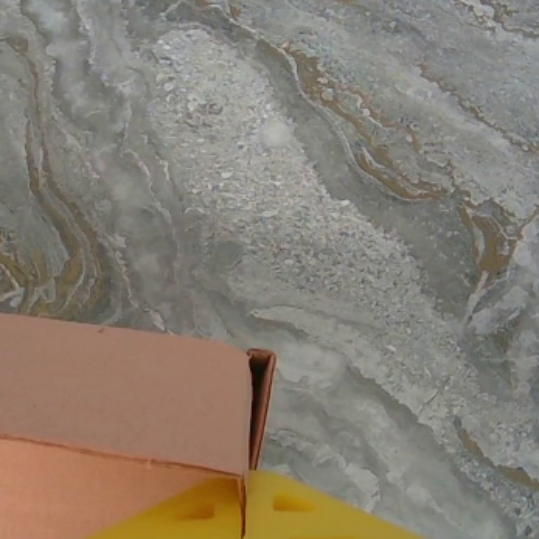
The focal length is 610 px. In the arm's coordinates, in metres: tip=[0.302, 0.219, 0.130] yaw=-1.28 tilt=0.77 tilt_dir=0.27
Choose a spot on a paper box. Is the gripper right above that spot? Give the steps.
Paper box: at (34, 417)
Going straight down, the gripper lands at: (233, 498)
Gap right in the image ≈ -0.029 m
Gap up in the image ≈ 0.013 m
Image right, in the arm's axes = (cos(yaw), sin(yaw)) = (cos(-1.28), sin(-1.28)) = (0.287, -0.958)
Image up, in the arm's axes = (-sin(yaw), cos(yaw)) = (0.958, 0.287)
Move = gap right × image right + gap up × image up = -0.029 × (0.287, -0.958) + 0.013 × (0.958, 0.287) = (0.004, 0.032) m
Target = tip + move = (0.302, 0.219) + (0.004, 0.032) = (0.306, 0.251) m
Distance to move = √(0.004² + 0.032²) = 0.032 m
Lined up (within 0.02 m)? 0.032 ≥ 0.02, so no
